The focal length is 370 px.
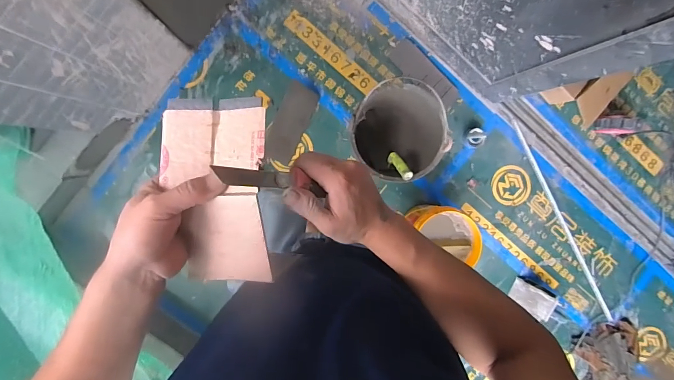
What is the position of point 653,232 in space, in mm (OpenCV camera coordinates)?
(1327, 178, 1534)

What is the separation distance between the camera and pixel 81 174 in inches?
49.33

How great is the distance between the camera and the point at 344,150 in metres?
1.42

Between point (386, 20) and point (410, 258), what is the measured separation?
3.894ft

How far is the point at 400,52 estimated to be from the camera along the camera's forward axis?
54.21 inches

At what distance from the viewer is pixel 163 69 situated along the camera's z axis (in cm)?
119.3

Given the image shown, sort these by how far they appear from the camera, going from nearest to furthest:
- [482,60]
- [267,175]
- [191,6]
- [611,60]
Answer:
[267,175] < [611,60] < [191,6] < [482,60]

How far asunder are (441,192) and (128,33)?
3.813ft

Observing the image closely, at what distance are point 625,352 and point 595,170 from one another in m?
0.81

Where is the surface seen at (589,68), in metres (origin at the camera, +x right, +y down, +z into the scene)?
(0.639, -0.306, 0.925)

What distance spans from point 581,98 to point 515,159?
303 mm

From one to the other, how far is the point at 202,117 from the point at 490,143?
51.51 inches

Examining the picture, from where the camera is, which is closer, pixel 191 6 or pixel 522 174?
pixel 191 6

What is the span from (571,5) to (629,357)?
153.9 centimetres

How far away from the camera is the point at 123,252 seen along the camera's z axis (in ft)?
1.05

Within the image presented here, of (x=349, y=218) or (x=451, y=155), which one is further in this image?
(x=451, y=155)

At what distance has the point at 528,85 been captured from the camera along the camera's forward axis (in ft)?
3.84

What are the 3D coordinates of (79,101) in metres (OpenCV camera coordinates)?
(-0.652, -0.225, 0.929)

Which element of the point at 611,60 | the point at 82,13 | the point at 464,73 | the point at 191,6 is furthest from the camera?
the point at 464,73

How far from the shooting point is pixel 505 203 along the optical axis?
149.1 cm

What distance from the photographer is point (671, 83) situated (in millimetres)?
1471

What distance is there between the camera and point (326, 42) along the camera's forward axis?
135.2 cm

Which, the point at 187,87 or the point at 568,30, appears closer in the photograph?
the point at 568,30
